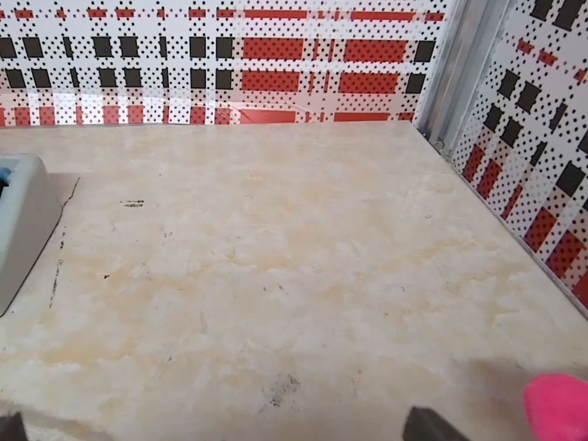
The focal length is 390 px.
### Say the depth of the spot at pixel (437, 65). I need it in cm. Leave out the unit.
49.9

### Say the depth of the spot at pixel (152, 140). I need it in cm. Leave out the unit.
40.6

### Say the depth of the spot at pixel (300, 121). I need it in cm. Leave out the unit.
50.5

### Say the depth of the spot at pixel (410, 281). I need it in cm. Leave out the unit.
30.1

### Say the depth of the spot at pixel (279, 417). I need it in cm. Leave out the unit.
20.8

